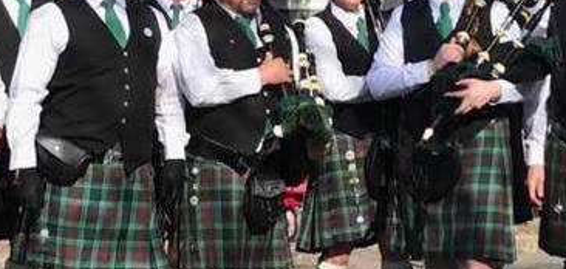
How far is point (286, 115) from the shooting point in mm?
7202

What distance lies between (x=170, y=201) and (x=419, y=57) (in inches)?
46.3

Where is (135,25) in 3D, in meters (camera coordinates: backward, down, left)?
(-7.13, -0.43, 0.58)

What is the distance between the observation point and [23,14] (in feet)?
25.0

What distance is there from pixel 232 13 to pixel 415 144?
93 centimetres

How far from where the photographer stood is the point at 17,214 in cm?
742

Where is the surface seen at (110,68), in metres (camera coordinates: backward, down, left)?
(-6.98, -0.25, 0.67)

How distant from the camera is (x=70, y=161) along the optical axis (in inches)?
274

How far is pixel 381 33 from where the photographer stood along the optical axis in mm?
7715

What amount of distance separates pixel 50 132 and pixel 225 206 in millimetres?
788

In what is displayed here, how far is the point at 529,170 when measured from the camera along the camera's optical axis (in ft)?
24.1

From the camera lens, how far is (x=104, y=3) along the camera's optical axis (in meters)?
7.08

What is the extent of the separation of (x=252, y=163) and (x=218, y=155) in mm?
152

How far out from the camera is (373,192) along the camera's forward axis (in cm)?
783

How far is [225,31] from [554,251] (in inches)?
64.4

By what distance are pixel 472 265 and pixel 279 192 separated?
84 centimetres

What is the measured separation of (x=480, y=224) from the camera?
23.7 ft

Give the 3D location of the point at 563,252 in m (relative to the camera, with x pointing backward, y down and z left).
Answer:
(-7.35, 0.49, -1.15)
